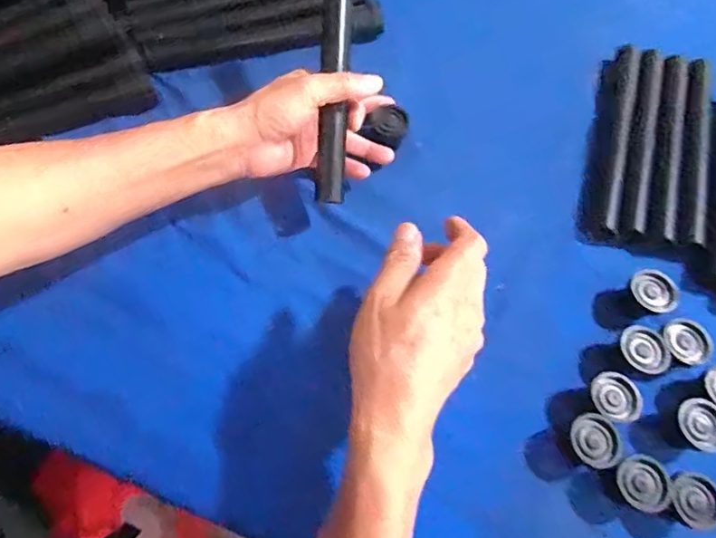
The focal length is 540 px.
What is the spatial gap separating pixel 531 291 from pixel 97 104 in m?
0.45

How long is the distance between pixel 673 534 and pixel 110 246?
485 millimetres

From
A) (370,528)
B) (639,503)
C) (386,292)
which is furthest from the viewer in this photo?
(639,503)

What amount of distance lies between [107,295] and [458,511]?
1.076ft

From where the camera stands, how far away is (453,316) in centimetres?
32.4

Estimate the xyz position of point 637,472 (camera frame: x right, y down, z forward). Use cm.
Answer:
(19.1, 13.8, 38.7)

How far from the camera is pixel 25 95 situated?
49.1cm

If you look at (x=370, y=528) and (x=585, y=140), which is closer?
(x=370, y=528)

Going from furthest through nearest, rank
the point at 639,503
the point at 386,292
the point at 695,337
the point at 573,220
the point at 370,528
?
the point at 573,220 > the point at 695,337 > the point at 639,503 > the point at 386,292 > the point at 370,528

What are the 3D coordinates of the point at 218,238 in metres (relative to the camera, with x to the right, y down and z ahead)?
(-0.125, -0.028, 0.477)

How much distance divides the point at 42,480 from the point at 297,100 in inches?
18.38

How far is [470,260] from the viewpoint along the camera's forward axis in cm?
33.8

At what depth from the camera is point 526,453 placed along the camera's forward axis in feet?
1.40

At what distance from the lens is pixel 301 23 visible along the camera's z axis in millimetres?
551

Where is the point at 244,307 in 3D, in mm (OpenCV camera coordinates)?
(-97, 32, 457)

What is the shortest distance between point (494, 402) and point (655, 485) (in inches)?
4.62

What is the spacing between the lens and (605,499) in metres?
0.41

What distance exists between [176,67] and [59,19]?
0.12 meters

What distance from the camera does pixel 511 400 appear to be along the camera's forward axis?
0.44 m

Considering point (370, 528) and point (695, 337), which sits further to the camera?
point (695, 337)

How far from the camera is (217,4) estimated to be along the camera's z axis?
0.55m

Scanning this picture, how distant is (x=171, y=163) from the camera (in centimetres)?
40.0

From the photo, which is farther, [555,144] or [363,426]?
[555,144]
